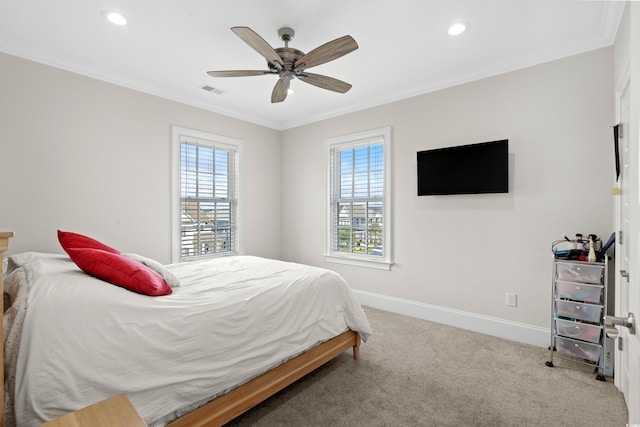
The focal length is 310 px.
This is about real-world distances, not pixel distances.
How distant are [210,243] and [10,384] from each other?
10.2ft

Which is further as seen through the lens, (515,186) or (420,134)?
(420,134)

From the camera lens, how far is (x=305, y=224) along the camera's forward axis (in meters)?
4.93

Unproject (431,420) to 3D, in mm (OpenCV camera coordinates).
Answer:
(698, 1296, 1956)

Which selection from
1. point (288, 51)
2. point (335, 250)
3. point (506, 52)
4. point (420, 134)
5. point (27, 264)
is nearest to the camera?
point (27, 264)

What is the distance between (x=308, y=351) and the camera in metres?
2.30

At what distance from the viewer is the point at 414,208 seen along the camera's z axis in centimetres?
379

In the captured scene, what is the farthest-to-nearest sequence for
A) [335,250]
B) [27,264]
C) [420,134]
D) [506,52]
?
[335,250], [420,134], [506,52], [27,264]

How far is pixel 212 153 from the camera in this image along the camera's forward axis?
4336 millimetres

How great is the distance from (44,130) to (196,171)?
1.56 m

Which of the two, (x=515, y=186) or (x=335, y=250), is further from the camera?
(x=335, y=250)

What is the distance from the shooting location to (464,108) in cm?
340

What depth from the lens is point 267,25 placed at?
2490mm

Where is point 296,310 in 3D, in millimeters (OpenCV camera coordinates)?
(-170, 702, 2262)

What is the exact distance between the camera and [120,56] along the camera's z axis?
117 inches

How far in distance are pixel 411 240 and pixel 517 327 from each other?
4.48ft

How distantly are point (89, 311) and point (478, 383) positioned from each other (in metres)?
2.59

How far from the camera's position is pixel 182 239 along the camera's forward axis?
399 cm

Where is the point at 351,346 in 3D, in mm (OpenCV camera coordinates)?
(273, 1151, 2703)

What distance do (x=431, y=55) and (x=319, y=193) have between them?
2392 mm

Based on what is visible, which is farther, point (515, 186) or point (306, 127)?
point (306, 127)

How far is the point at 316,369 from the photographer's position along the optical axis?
256cm

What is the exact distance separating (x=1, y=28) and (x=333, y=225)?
3887mm
